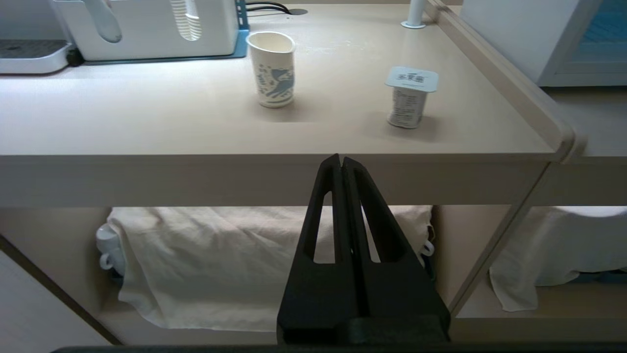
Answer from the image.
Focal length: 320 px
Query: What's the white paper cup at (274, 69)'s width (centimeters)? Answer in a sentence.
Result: For the white paper cup at (274, 69), the width is 5.9 cm.
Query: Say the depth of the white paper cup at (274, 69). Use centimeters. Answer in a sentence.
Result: From the lens, the white paper cup at (274, 69) is about 42.2 cm away.
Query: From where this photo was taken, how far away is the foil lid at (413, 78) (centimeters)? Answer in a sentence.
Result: The distance from the camera to the foil lid at (413, 78) is 40.3 cm.
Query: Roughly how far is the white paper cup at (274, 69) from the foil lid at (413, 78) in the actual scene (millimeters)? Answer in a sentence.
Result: The estimated distance from the foil lid at (413, 78) to the white paper cup at (274, 69) is 180 mm.
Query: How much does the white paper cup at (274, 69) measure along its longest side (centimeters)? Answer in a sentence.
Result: The length of the white paper cup at (274, 69) is about 10.8 cm.
